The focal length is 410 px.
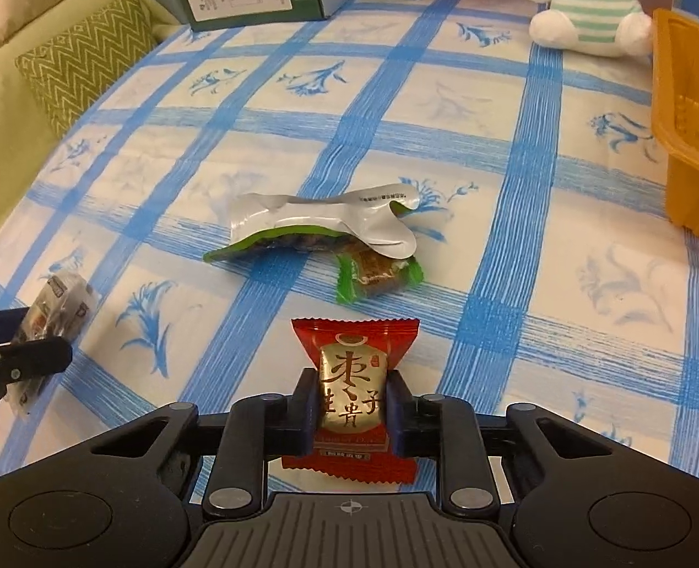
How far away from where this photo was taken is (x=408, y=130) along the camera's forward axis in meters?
0.26

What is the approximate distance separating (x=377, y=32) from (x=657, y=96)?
27.7 cm

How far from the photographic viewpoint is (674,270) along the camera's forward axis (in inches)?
6.77

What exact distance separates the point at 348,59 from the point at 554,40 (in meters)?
0.18

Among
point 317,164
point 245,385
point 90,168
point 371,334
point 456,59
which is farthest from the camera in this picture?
point 90,168

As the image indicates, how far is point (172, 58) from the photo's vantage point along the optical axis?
41.4cm

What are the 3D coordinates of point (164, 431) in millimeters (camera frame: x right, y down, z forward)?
(-38, 31, 76)

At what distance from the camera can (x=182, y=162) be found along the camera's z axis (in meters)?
0.29

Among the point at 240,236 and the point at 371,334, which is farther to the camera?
the point at 240,236

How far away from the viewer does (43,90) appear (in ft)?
2.63

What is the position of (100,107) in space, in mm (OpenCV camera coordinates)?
(-295, -208, 392)

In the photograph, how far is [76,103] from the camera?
86.0cm

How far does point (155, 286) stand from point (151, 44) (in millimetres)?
1107

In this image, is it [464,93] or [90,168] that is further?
[90,168]

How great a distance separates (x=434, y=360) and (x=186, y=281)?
0.487ft

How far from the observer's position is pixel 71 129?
38.4 centimetres

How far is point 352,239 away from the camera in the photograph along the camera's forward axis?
0.20 metres
